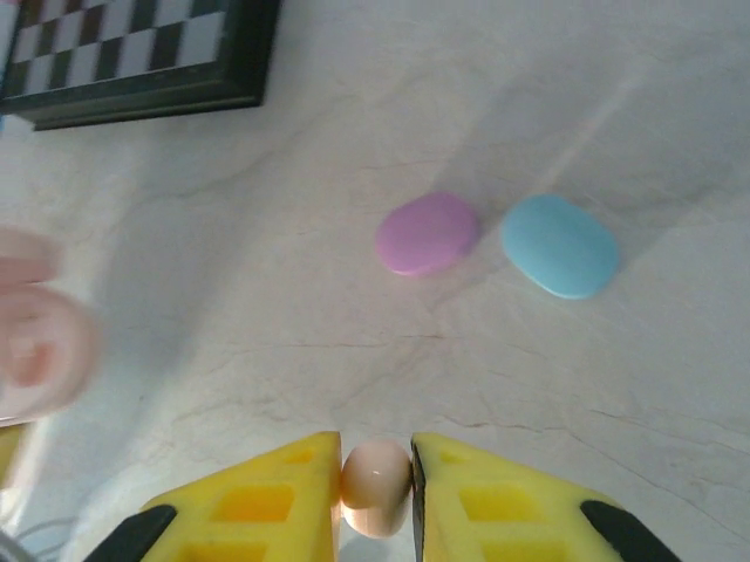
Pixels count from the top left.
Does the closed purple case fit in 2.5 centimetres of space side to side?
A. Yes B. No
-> B
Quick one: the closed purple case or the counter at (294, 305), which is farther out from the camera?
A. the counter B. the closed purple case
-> A
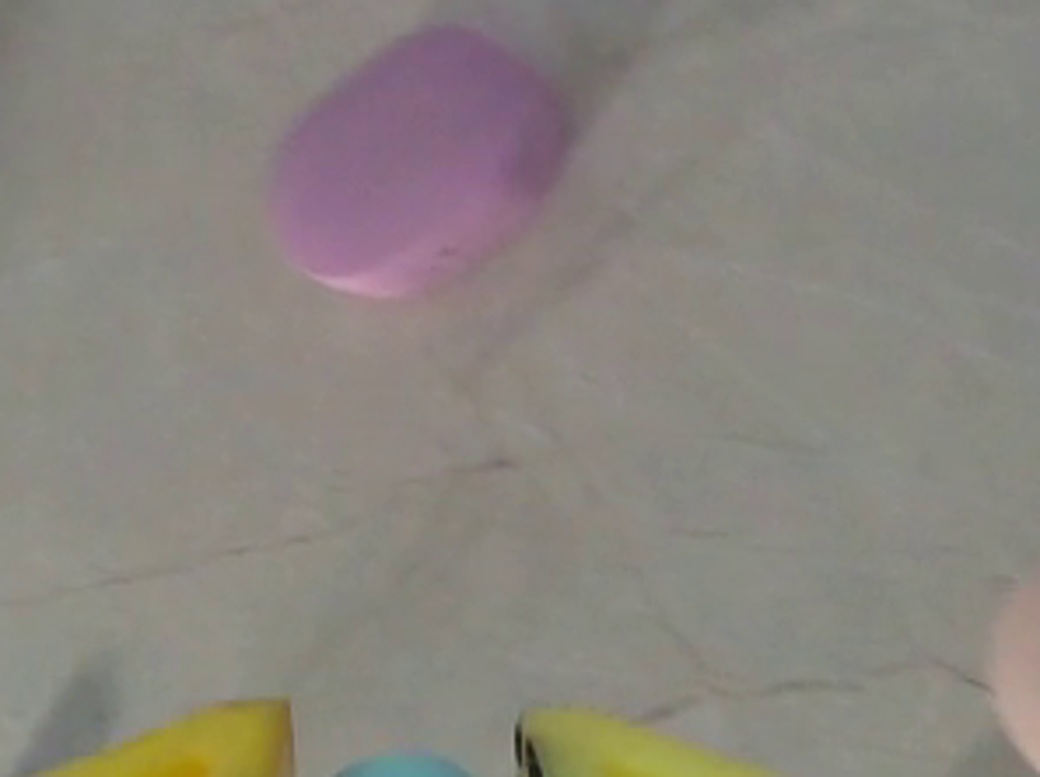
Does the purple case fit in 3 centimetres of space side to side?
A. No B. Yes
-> A
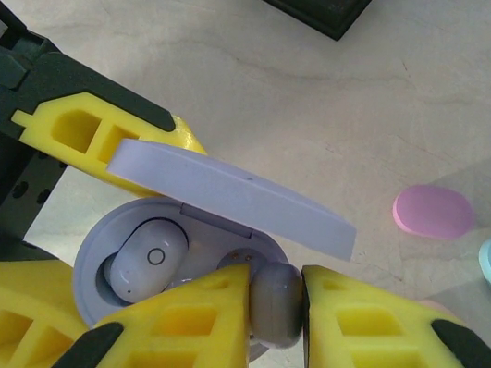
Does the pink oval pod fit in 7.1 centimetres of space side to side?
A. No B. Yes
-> B
